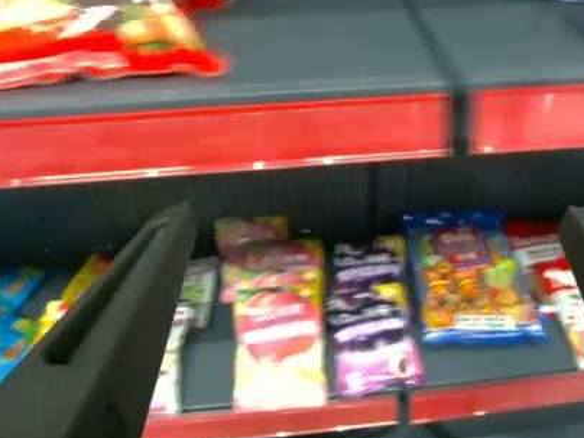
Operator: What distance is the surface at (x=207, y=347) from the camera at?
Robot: 0.646 m
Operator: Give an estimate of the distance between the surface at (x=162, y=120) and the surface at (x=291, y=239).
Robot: 0.481 m
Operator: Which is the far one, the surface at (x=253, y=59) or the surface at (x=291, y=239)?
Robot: the surface at (x=291, y=239)
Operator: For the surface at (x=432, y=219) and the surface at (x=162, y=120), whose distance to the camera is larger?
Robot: the surface at (x=432, y=219)
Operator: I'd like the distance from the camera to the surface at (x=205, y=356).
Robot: 0.637 m
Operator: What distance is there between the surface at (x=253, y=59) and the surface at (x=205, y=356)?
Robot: 0.423 m
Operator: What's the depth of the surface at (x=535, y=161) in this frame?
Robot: 0.715 m
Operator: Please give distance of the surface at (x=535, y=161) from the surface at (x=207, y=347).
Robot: 0.565 m
